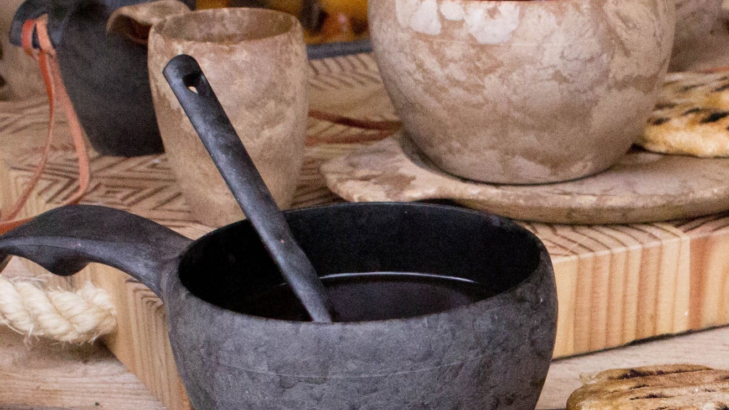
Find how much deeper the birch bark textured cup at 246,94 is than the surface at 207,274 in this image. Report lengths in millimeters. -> 115
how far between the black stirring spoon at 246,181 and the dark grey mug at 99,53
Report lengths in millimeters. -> 241
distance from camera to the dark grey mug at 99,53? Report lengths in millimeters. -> 824
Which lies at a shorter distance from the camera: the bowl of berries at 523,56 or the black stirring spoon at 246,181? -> black stirring spoon
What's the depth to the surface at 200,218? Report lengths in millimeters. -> 784
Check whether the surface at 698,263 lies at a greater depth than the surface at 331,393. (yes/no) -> yes
